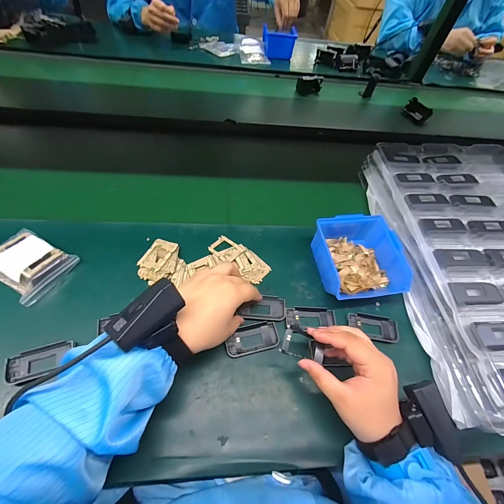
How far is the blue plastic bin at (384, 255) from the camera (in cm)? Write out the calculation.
Endpoints: (313, 257), (406, 257)
True span ≈ 15.4 cm
Apparent span = 406 - 313 = 93 px
Focal length ≈ 270 px
Distance from the camera = focal length · true span / apparent span = 270 · 15.4 / 93 = 44.7 cm
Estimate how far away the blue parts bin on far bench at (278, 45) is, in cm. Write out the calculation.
Endpoints: (264, 25), (289, 60)
True span ≈ 15.1 cm
Apparent span = √((289 - 264)² + (60 - 25)²) = 43 px
Distance from the camera = focal length · true span / apparent span = 270 · 15.1 / 43 = 94.8 cm
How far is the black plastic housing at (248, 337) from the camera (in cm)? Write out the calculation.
Endpoints: (225, 346), (277, 333)
True span ≈ 7.7 cm
Apparent span = √((277 - 225)² + (346 - 333)²) = 54 px
Distance from the camera = focal length · true span / apparent span = 270 · 7.7 / 54 = 38.5 cm
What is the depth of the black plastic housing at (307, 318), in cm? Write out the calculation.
Endpoints: (285, 317), (334, 317)
True span ≈ 7.5 cm
Apparent span = 334 - 285 = 49 px
Distance from the camera = focal length · true span / apparent span = 270 · 7.5 / 49 = 41.3 cm
